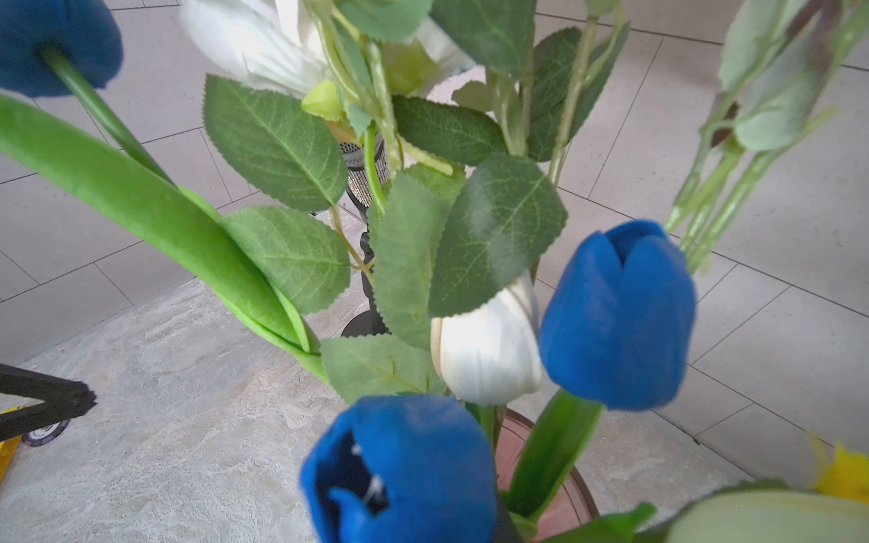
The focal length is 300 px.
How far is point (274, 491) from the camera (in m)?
0.32
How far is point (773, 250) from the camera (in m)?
0.24
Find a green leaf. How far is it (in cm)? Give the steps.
Pixel: (279, 145)
Endpoints: (242, 174), (301, 105)
Size in the image = sqrt((301 - 242)**2 + (174 - 105)**2) = 91 px
Actual size ~ 3.1 cm
Depth = focal length * actual size / size in the image = 300 * 3.1 / 91 = 10.2 cm
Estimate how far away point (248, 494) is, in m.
0.32
